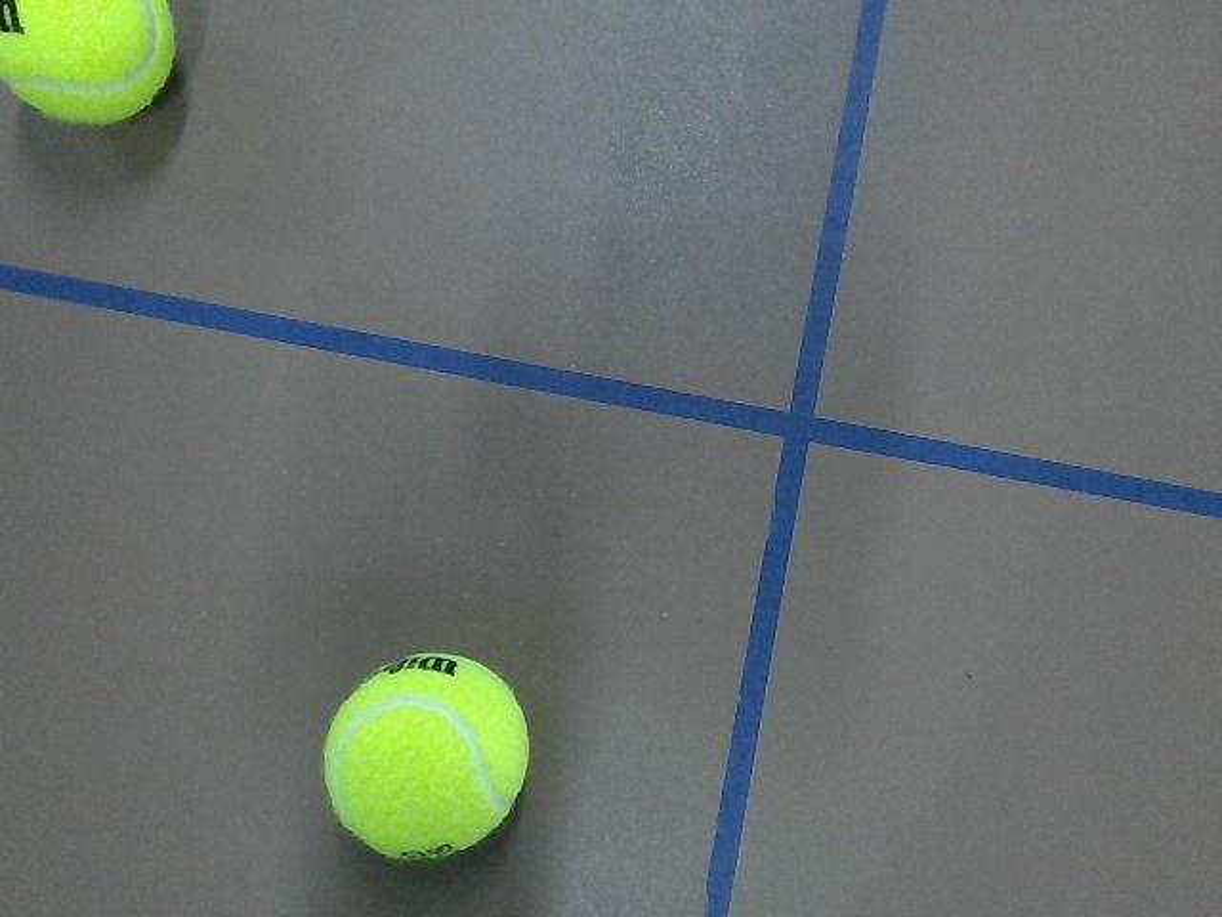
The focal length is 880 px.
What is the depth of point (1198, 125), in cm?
36.6
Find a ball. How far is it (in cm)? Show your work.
Position in the image: (426, 753)
Opposite edges: (425, 654), (425, 858)
Size in the image = 858 - 654 = 204 px
True size ≈ 6.6 cm
Depth = focal length * true size / size in the image = 880 * 6.6 / 204 = 28.5 cm
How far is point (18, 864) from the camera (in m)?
0.339
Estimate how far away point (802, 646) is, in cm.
34.7
